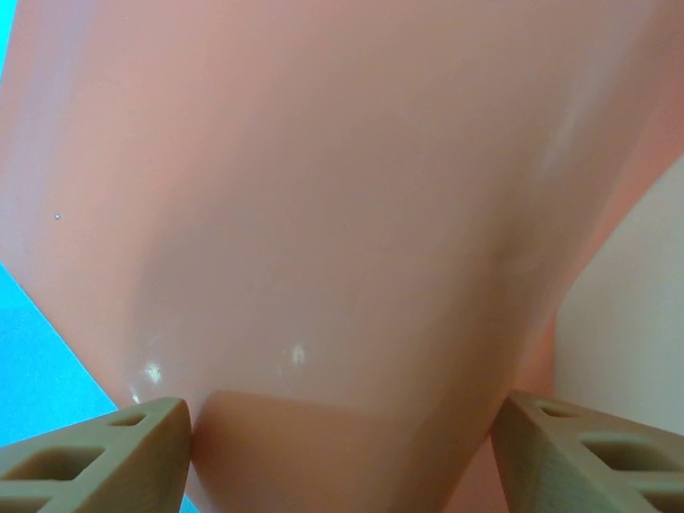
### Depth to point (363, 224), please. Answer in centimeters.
8.8 cm.

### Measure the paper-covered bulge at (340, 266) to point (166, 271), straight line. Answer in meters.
0.052 m.

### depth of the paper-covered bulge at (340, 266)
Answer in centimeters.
8.9 cm.

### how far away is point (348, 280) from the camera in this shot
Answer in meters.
0.088 m.

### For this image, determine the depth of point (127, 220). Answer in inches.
4.9 in.

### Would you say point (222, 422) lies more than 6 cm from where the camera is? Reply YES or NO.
YES.

